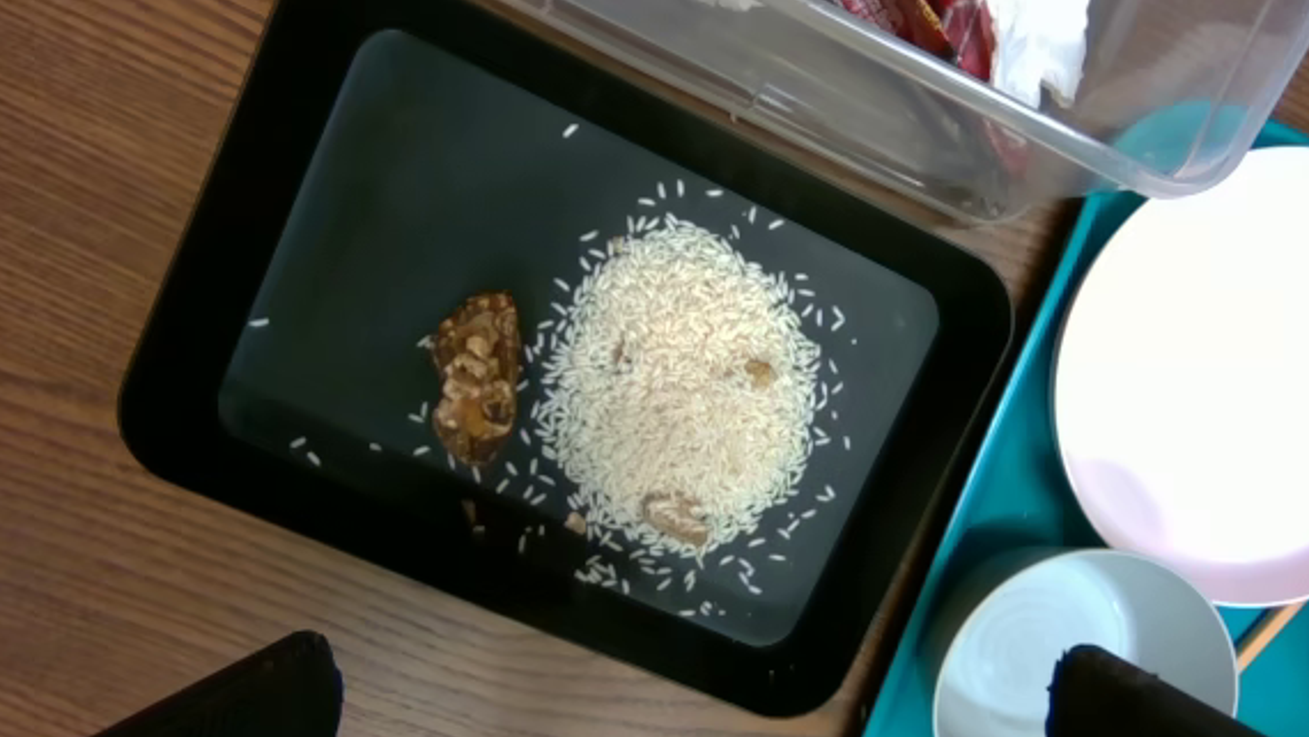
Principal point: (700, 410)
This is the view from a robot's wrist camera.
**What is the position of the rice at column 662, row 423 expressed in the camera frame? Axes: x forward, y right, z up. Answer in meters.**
(0.291, -0.014, -0.005)

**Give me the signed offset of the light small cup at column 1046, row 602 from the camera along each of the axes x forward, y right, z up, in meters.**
(0.316, 0.148, -0.082)

